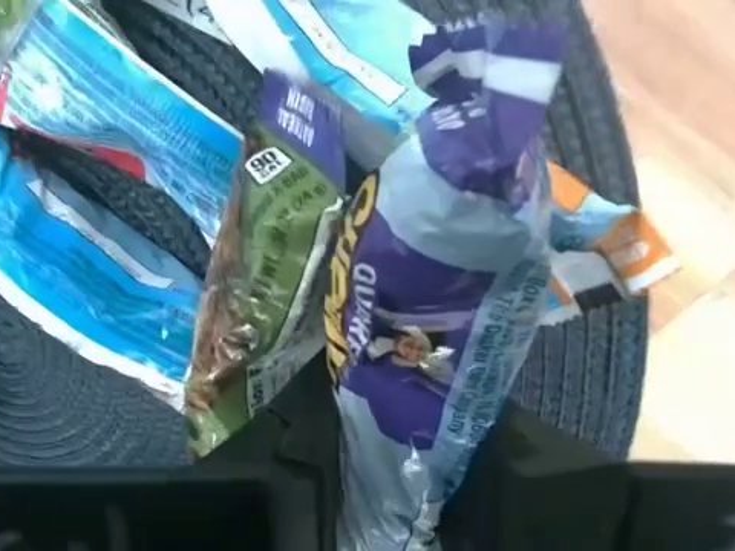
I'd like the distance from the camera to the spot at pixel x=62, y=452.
Approximately 16.8 cm
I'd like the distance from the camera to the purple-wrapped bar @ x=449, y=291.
Approximately 6.3 cm
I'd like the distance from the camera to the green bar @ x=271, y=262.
Approximately 8.6 cm
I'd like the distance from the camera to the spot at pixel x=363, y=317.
Approximately 6.8 cm
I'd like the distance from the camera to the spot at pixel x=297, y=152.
Approximately 8.7 cm
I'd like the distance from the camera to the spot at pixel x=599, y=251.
Approximately 10.3 cm
